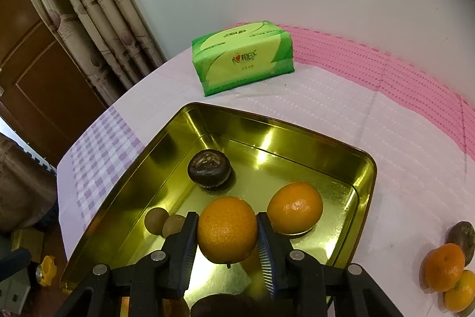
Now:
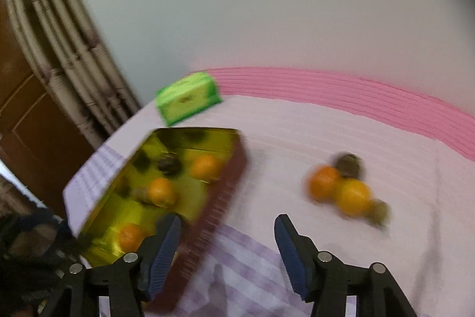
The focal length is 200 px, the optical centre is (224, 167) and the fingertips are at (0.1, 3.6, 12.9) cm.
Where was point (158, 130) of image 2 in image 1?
[196, 106]
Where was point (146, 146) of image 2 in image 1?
[174, 129]
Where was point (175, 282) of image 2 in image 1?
out of view
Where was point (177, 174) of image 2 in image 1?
[224, 187]
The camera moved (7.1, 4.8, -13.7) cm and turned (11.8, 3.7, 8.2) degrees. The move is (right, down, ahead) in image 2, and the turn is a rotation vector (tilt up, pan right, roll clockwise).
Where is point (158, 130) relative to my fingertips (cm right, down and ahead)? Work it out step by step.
Same point in image 1: (196, 106)
Lens distortion: small
Without the rotation = (196, 106) rotated by (-11.8, -3.7, -8.2) degrees = (179, 154)
Disparity in y = 154 - 130 = 24 px
Pixels from centre = 154 - 167 = -13 px
Depth = (focal length × move down - pixels from centre × move ahead) / disparity = (200 × 4.8 - (-13) × (-13.7)) / 24 = (960 - 178.1) / 24 = 781.9 / 24 = 32.6 cm
Right of the camera ≈ -11.5 cm
Down from the camera ≈ -6.4 cm
From the fingertips = (right, down, depth) - fingertips = (-11.5, -6.4, 32.6) - (0.1, 3.6, 12.9) = (-11.6, -10.0, 19.7) cm
Between the fingers? no
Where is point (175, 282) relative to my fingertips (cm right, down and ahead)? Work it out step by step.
Same point in image 1: out of view, so can't triangulate
Depth by eye ≈ 16.2 cm
Right of the camera ≈ -4.7 cm
Down from the camera ≈ 10.9 cm
From the fingertips = (right, down, depth) - fingertips = (-4.7, 10.9, 16.2) - (0.1, 3.6, 12.9) = (-4.8, 7.3, 3.3) cm
Between the fingers? no
